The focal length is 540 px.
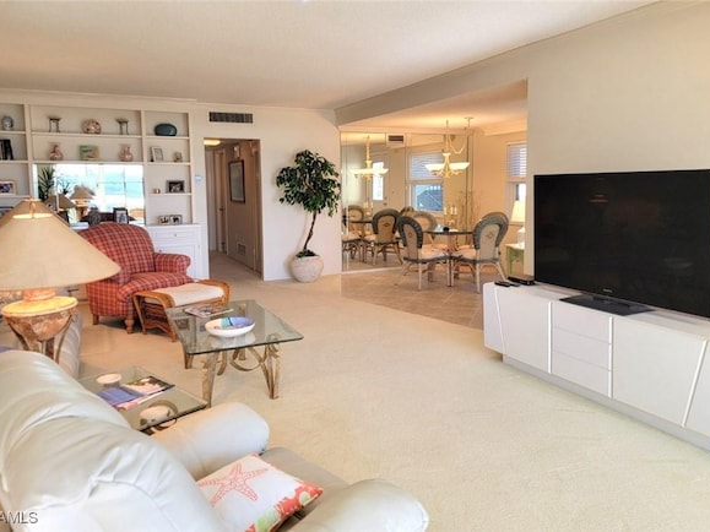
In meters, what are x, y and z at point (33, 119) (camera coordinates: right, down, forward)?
(-4.12, -1.88, 6.79)

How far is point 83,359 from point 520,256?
5681mm

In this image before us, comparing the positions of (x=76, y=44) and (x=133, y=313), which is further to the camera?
(x=133, y=313)

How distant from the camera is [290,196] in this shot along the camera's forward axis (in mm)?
8199

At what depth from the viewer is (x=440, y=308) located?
20.7 feet

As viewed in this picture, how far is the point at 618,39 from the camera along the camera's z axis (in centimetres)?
391

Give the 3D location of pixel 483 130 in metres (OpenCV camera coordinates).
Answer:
(2.22, -2.34, 9.32)

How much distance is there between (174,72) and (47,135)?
2.41 metres

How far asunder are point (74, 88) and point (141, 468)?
6.71 metres

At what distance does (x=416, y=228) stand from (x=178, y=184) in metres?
3.47

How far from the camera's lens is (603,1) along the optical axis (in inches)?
140

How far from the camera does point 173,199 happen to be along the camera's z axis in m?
7.73

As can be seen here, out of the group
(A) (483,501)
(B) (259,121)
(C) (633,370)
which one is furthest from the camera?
(B) (259,121)

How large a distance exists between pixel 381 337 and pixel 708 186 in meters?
2.89

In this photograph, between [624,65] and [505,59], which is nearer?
[624,65]

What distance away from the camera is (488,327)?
4317mm

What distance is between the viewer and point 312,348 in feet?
15.5

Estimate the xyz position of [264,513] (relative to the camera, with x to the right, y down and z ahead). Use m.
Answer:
(-0.24, 0.66, 1.44)

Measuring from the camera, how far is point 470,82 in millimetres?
5515

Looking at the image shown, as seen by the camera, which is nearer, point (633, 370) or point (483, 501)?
point (483, 501)

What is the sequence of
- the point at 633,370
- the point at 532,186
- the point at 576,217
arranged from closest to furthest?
1. the point at 633,370
2. the point at 576,217
3. the point at 532,186

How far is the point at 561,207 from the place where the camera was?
392 cm

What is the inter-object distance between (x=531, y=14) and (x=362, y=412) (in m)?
2.97
